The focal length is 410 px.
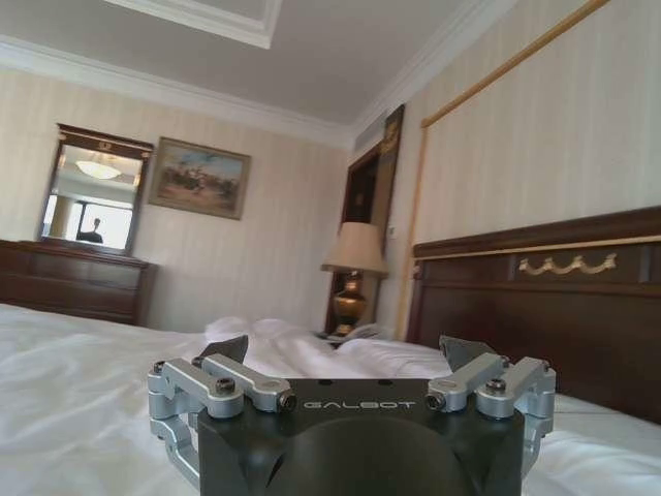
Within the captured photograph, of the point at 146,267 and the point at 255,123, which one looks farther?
the point at 255,123

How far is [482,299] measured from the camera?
1.606m

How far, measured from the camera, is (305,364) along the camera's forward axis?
0.897 meters

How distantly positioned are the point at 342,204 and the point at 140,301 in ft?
6.443

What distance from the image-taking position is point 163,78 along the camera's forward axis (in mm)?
3485

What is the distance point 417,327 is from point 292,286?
186.8 cm

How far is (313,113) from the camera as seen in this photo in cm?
375.9

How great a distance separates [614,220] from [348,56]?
2.213 m

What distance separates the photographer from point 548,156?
1439 millimetres

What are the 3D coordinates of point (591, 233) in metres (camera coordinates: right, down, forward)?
(0.766, -0.049, 1.155)

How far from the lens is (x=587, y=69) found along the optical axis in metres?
1.343

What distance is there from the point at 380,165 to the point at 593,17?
5.807 feet

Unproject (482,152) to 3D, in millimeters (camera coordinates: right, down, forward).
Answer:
(719, -447, 1840)

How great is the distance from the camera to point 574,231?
1.210 m

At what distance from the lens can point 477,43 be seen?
2050mm

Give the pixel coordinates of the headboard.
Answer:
[536, 301]

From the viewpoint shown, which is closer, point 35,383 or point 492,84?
point 35,383

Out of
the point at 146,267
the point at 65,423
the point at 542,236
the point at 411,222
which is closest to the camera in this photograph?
the point at 65,423
